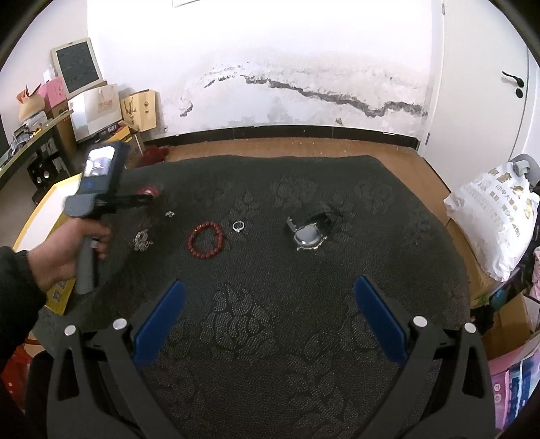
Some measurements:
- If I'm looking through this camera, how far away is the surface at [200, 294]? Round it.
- 25 cm
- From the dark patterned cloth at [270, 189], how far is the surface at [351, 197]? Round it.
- 16 cm
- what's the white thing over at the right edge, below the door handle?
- it's a stuffed white plastic bag.
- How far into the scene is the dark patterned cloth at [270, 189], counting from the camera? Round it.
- 39 cm
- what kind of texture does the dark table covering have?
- an embossed, raised pattern
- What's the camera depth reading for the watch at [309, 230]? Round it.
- 27 cm
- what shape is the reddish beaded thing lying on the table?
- a round loop
